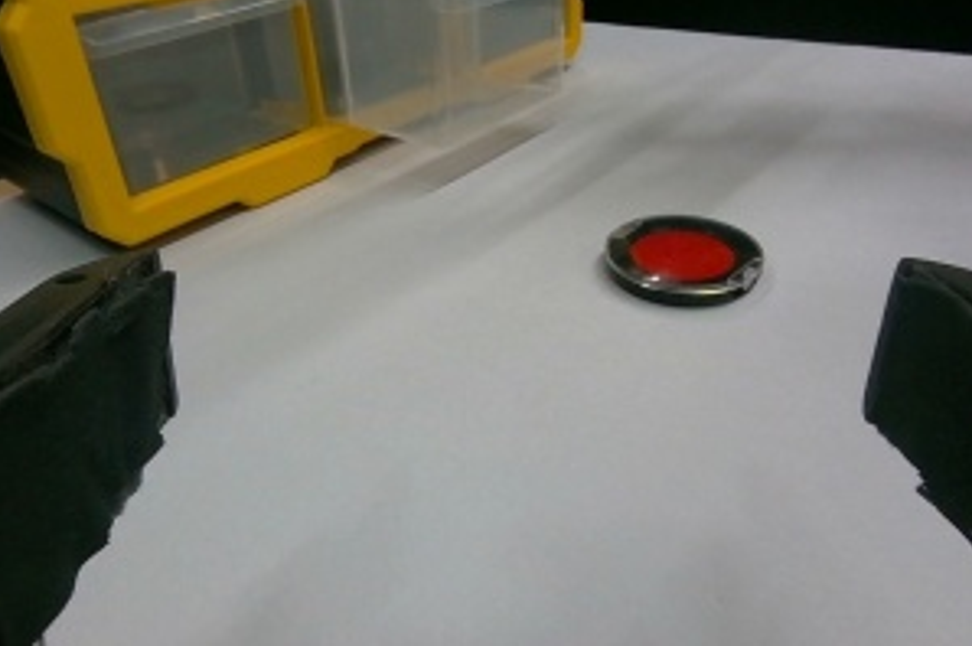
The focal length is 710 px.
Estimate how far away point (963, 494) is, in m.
0.079
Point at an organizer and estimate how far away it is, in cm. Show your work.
Pixel: (262, 14)
Opposite edges: (1, 53), (572, 53)
Size in pixels = 572 - 1 = 571 px
Real size ≈ 29.5 cm
Distance = focal length * real size / size in pixels = 710 * 29.5 / 571 = 36.7 cm
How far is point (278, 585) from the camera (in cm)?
17.4
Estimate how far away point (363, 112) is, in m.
0.381
